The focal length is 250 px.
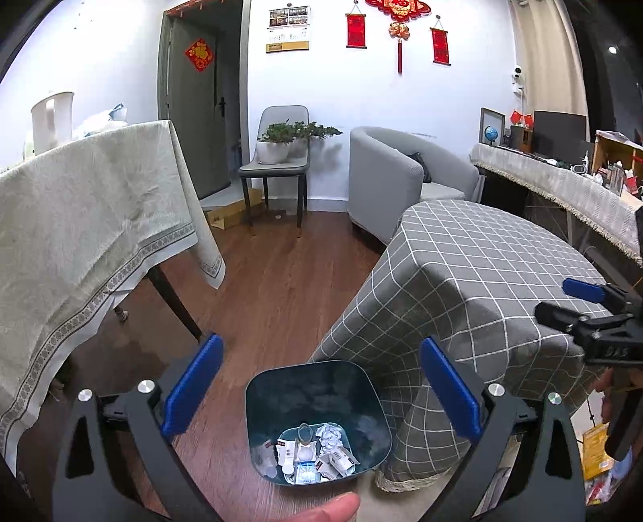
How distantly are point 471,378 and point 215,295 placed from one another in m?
1.10

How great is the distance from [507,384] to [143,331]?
113.4cm

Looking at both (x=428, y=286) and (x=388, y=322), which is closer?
(x=428, y=286)

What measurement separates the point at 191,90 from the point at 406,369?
268.8 cm

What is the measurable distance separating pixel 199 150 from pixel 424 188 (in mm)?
2138

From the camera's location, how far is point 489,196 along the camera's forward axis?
1.41 m

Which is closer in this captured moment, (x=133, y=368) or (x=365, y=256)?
(x=133, y=368)

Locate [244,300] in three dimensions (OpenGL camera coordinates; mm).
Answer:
(-320, -149, -1009)

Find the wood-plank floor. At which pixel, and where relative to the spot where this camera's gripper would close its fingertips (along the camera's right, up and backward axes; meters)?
(273, 281), offset (-0.212, -0.038, -0.994)

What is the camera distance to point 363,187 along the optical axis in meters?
1.25

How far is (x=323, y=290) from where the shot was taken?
1.08 meters

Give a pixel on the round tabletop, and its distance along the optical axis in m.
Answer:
(482, 257), 0.301 m

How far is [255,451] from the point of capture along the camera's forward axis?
35.2 centimetres

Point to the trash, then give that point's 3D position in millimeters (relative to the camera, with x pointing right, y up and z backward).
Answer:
(313, 453), at (-15, -461, -476)

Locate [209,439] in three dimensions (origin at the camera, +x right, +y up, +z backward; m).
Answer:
(-0.304, -0.478, -0.505)

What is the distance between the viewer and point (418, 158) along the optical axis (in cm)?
141.2

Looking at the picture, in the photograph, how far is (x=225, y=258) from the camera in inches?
50.99

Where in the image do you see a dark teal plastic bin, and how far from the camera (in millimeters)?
[318, 417], 554 millimeters

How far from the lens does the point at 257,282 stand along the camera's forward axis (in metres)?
1.12

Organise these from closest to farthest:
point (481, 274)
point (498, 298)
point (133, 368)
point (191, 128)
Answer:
point (498, 298), point (481, 274), point (133, 368), point (191, 128)

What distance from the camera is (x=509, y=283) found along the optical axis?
9.70 inches
